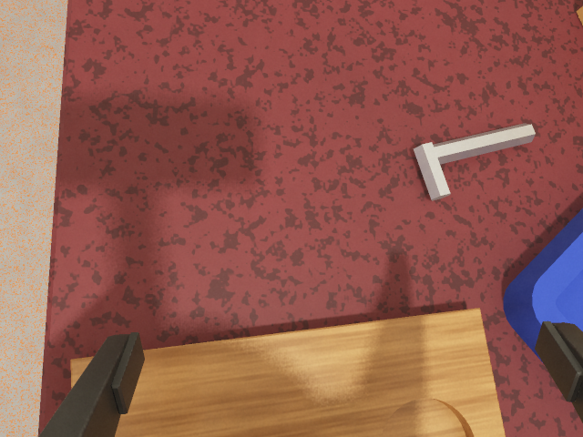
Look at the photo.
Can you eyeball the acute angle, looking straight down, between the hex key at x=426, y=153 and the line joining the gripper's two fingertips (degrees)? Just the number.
15
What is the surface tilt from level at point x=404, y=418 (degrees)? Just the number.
0
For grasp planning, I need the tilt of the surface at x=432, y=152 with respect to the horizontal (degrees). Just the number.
0
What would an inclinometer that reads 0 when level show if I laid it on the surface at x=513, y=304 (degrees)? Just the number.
90
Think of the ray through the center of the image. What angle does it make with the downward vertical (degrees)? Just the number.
17
